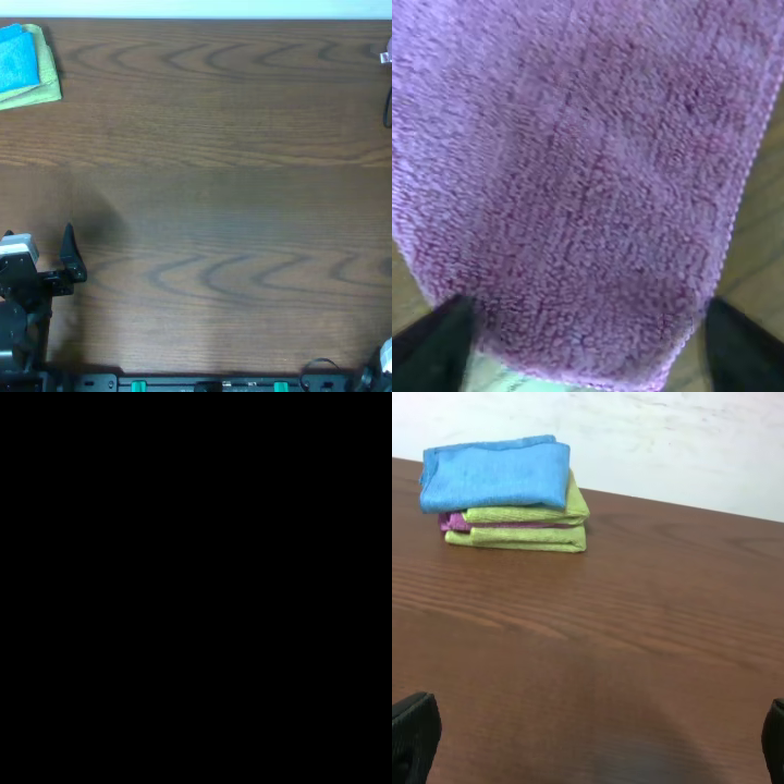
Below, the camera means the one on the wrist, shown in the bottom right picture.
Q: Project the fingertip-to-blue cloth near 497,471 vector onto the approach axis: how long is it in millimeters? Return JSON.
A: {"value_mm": 356}
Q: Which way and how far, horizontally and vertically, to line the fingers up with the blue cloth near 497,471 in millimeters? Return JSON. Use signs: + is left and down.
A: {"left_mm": 119, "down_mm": -14}
